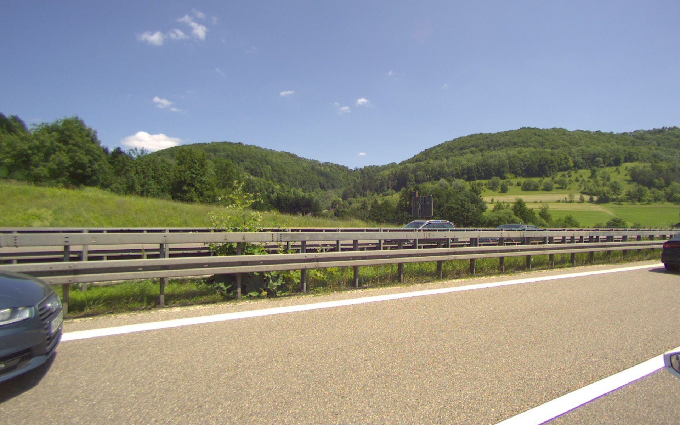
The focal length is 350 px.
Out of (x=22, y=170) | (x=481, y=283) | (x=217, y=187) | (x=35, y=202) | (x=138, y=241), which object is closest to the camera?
(x=138, y=241)

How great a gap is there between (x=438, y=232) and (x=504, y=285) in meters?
2.16

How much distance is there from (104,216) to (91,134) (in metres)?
31.2

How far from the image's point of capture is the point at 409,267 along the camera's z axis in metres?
9.21

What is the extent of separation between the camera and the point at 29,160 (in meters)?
42.7

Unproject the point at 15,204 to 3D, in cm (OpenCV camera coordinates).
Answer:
(-2126, -63, 2269)

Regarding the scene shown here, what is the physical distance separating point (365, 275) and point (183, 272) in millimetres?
4207

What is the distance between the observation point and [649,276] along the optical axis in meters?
9.31

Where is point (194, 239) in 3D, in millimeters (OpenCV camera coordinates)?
(-2620, 411, 6193)

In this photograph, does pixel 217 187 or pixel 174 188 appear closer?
pixel 174 188

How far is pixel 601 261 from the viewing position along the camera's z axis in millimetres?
12508

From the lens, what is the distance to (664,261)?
10.5 meters

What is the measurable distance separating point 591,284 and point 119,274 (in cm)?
950

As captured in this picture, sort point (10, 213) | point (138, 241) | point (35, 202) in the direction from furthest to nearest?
point (35, 202)
point (10, 213)
point (138, 241)

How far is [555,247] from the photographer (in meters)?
11.6

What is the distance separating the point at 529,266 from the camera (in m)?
11.5

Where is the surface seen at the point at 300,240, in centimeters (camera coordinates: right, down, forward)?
(-89, 52, 737)

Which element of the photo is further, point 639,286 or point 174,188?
point 174,188

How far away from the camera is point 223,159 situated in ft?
223

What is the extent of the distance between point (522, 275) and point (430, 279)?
2.55m

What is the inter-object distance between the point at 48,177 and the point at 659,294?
2151 inches

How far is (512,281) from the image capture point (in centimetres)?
805

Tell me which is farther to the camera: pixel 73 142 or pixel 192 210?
pixel 73 142
